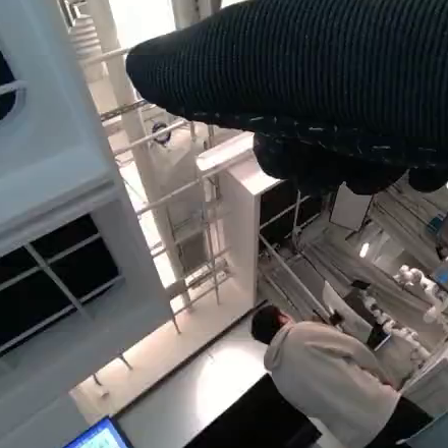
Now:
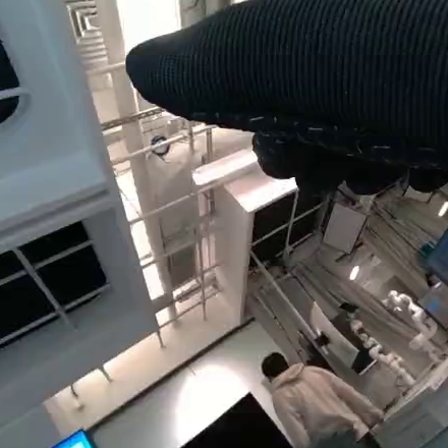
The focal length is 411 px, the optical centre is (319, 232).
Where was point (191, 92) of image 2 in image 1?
on the gripper
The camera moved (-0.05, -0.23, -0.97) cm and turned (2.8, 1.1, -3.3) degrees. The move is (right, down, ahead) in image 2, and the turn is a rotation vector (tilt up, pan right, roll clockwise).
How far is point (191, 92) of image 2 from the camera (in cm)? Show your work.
Same point in image 1: it moves with the camera, so can't triangulate
Estimated depth ≈ 8.0 cm
